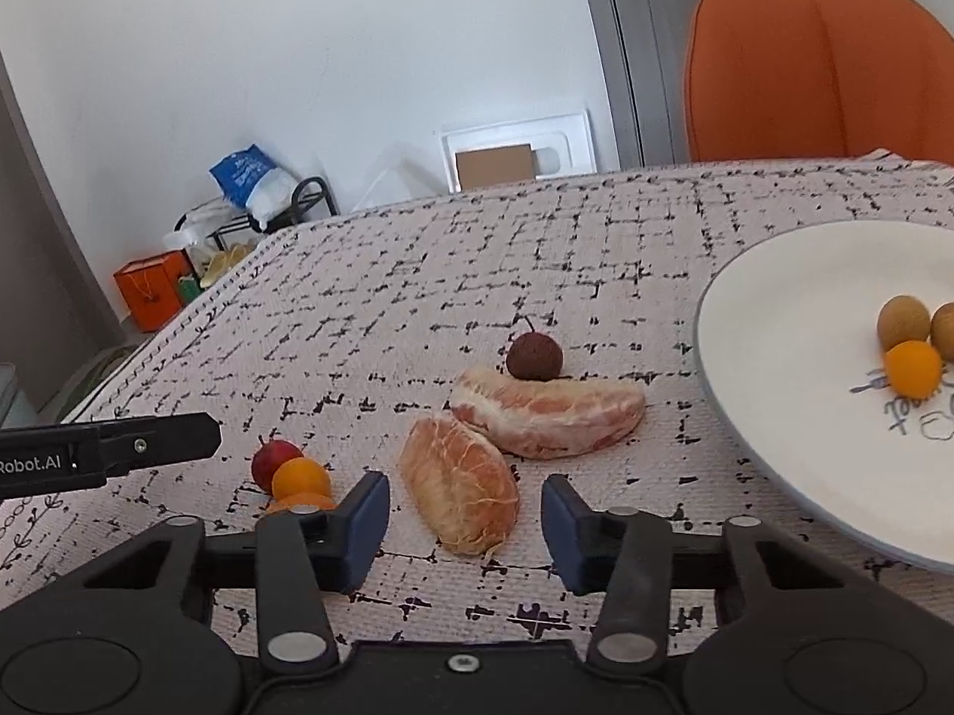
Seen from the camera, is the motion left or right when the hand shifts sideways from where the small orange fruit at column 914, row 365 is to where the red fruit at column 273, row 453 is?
Left.
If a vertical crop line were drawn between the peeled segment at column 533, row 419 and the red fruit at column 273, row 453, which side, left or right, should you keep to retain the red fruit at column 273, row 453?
Left.
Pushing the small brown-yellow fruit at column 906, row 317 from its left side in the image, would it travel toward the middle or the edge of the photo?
The edge.
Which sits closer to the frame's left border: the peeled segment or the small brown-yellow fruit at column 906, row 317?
The peeled segment.
